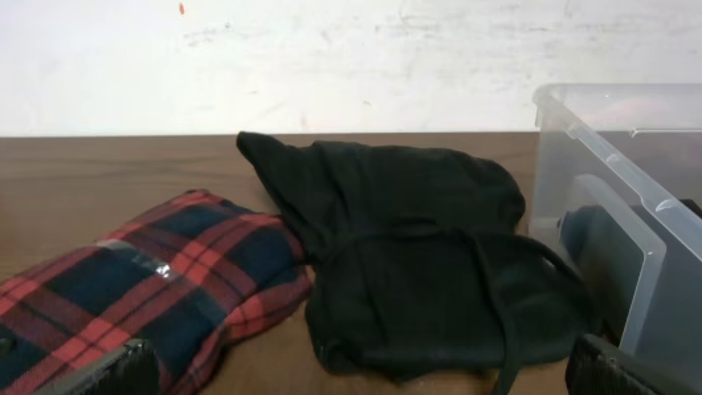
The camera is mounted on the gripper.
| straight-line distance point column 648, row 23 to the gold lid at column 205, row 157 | Gold lid not found. |
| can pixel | Can't see any can. |
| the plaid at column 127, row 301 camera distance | 26.1 cm. |
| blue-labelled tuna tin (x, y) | Not in frame. |
